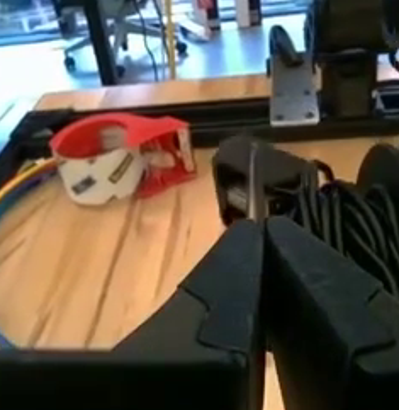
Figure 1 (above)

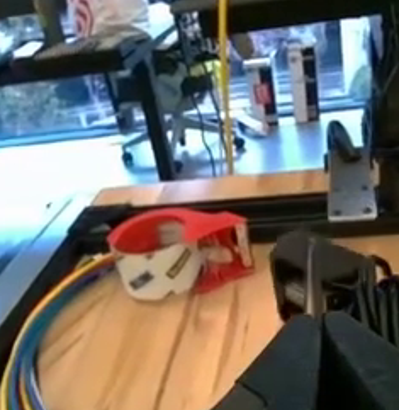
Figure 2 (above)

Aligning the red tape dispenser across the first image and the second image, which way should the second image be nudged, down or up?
up
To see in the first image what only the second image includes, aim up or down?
up
